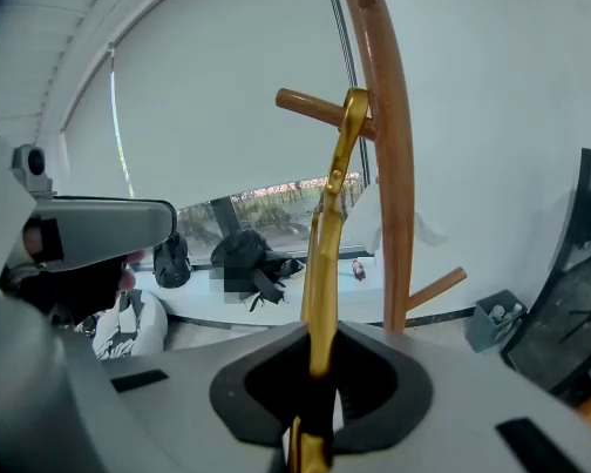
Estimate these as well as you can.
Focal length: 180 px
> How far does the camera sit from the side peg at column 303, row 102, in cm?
roughly 12.7 centimetres
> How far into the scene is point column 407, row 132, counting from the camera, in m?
roughly 0.108 metres
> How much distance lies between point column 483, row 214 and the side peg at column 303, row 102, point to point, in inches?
roughly 35.0 inches
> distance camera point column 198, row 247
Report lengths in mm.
roughly 1482 millimetres
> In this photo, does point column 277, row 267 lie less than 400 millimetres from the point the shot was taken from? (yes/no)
no
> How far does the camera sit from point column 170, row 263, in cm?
roughly 124.9 centimetres
